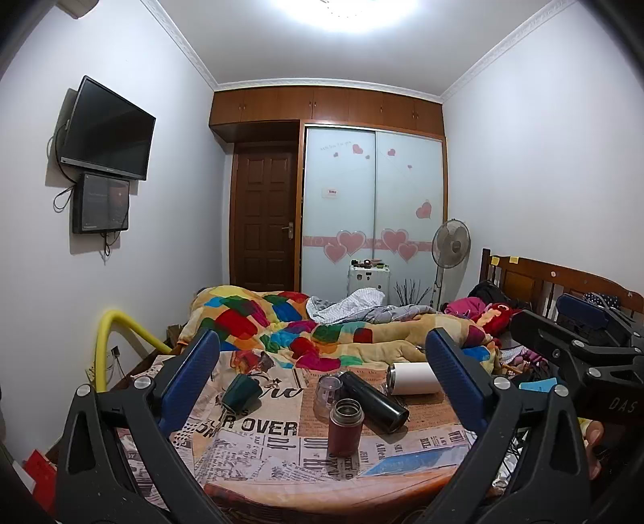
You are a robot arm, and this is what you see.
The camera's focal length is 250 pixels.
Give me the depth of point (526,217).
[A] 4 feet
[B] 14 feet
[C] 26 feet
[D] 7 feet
A
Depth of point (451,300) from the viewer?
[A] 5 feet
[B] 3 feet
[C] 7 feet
C
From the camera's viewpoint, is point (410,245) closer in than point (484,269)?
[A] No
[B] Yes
A
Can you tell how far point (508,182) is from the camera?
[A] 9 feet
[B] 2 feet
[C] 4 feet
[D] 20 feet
C
